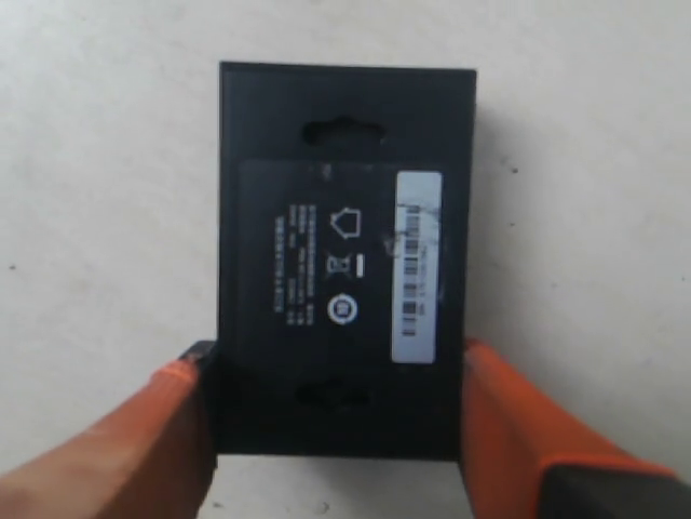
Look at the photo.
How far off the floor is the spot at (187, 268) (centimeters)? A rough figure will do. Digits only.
0
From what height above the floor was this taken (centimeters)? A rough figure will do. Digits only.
13
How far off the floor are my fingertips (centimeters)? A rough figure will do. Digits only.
2
